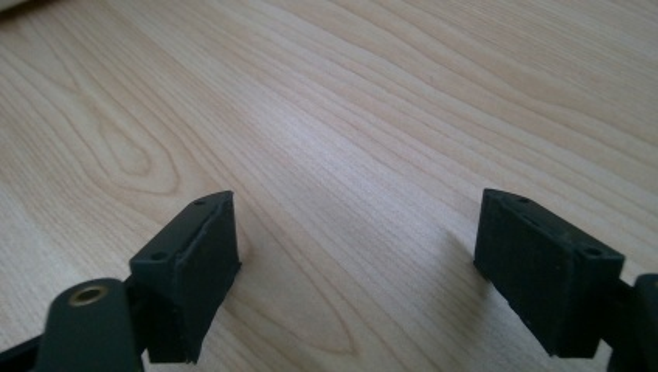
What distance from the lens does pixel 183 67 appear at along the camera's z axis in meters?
0.143

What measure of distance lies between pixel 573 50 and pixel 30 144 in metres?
0.228

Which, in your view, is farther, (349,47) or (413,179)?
(349,47)

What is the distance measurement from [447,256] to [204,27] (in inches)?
5.66

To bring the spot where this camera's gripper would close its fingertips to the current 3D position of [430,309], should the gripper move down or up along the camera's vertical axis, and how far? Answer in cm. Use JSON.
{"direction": "down", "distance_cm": 2.9}

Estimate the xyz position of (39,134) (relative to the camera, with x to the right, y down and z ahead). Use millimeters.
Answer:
(-107, -19, 124)

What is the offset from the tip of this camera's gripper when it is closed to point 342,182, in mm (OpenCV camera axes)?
(-4, -8, 5)

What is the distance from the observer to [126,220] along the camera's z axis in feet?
0.356

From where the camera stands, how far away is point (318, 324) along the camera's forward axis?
9.5cm

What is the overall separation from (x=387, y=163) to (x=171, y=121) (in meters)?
0.083

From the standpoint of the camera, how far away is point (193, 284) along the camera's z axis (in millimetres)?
64

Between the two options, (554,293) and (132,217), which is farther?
(132,217)

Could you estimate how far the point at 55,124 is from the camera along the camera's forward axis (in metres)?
0.126

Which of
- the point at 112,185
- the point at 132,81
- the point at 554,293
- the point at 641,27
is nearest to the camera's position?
the point at 554,293

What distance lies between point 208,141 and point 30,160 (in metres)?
0.062

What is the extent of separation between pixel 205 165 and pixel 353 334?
0.245 ft

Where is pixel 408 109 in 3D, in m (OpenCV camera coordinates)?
(0.032, -0.031, 0.135)

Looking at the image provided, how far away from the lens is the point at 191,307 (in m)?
0.063

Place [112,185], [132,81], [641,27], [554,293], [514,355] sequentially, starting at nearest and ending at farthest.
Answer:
[554,293]
[514,355]
[112,185]
[132,81]
[641,27]

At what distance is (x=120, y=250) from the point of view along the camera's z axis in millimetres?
104

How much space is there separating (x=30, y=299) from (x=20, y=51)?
0.113 m

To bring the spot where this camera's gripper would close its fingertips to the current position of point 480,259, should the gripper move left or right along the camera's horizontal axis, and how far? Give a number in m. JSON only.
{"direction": "right", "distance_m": 0.036}

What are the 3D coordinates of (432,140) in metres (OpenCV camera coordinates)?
(0.039, -0.017, 0.127)

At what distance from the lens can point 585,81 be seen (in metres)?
0.144

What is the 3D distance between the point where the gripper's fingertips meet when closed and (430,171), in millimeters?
31

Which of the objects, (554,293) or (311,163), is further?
(311,163)

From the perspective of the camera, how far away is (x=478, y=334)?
0.095m
